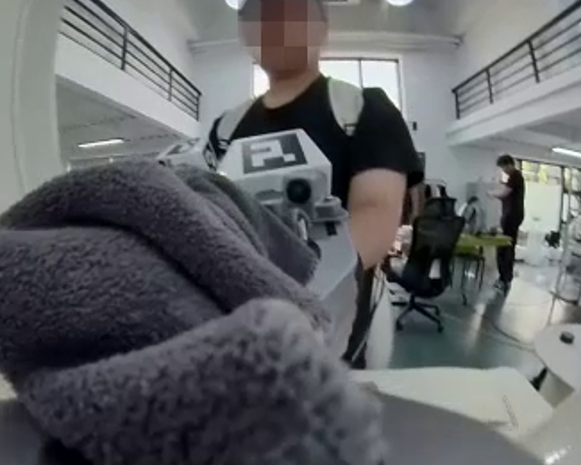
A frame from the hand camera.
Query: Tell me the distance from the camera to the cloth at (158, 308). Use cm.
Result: 5.9
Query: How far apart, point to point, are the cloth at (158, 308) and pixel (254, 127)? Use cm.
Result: 56.7
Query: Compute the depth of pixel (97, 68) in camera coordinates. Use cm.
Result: 256.5
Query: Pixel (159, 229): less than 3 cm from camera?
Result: no
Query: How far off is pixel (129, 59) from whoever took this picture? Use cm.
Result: 315.1
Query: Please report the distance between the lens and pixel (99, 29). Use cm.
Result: 246.4
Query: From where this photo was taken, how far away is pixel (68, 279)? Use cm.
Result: 4.8
